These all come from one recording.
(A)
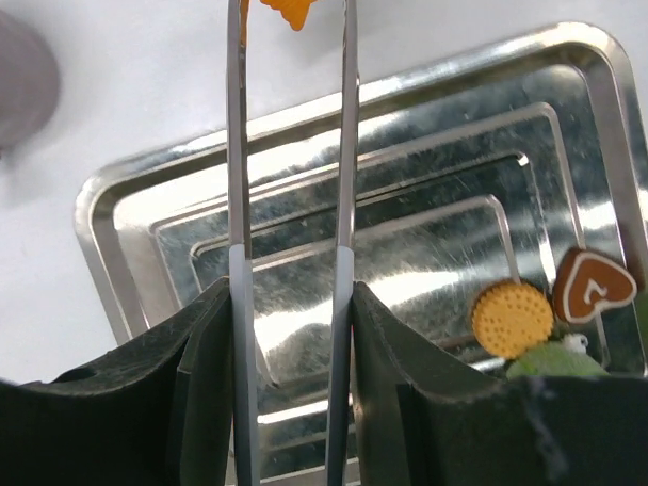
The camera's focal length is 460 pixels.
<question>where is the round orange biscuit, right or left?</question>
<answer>right</answer>
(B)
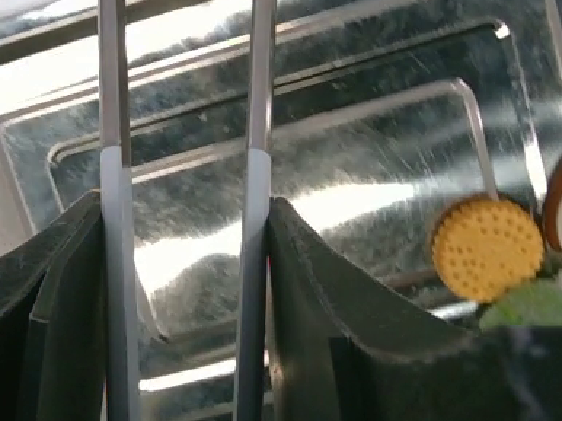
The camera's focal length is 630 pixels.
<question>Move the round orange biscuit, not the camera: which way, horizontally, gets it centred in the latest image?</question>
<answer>left</answer>
